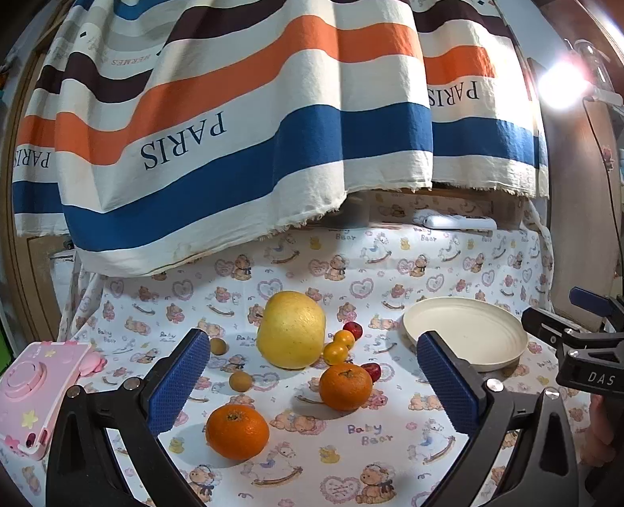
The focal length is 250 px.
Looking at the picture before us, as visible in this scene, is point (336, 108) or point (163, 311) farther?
point (163, 311)

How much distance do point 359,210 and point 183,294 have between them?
0.292m

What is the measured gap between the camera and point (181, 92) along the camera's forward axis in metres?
0.240

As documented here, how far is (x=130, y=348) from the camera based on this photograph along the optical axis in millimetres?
289

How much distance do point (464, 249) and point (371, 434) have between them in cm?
32.4

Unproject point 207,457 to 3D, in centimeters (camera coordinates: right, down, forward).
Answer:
(-8.6, 16.7, 13.5)

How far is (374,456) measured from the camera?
0.465 ft

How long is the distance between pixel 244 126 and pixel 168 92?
0.124 metres

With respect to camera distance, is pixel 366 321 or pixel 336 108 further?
pixel 366 321

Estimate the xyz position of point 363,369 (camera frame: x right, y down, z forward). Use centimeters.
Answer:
(4.9, 11.0, 21.0)

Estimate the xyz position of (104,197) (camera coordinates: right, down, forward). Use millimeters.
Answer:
(-292, -81, 246)

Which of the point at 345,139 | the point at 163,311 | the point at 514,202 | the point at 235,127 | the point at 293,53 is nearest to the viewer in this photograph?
the point at 293,53

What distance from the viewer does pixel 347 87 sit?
10.51 inches

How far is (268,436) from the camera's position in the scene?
0.499 ft

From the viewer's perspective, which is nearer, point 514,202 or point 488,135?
point 488,135

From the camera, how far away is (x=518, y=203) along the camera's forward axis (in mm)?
356

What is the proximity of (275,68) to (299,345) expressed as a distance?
32.0 cm

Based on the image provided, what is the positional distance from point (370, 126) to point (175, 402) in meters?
0.330

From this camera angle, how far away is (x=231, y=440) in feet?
0.426

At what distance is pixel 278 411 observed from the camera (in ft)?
0.649

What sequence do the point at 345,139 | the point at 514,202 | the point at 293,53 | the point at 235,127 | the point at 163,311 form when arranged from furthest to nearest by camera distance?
the point at 514,202 > the point at 163,311 > the point at 345,139 > the point at 235,127 > the point at 293,53

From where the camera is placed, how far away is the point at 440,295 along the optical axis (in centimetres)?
37.6

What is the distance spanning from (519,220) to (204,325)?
623 mm
